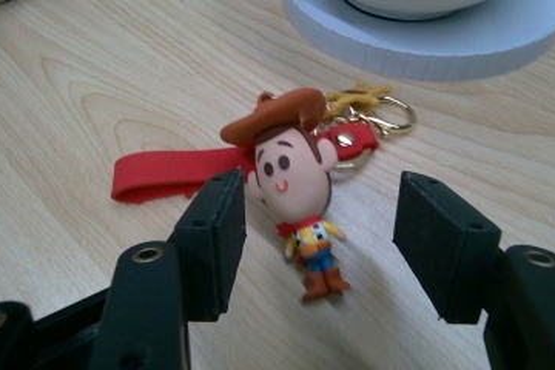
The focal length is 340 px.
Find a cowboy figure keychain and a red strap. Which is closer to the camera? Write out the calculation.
Cowboy figure keychain: at (295, 185), depth: about 10.8 cm
Red strap: at (170, 171), depth: about 13.6 cm
Compare the depths: 10.8 < 13.6
Answer: cowboy figure keychain
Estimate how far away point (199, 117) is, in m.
0.16
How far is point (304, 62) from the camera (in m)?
0.18
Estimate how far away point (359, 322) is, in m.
0.11
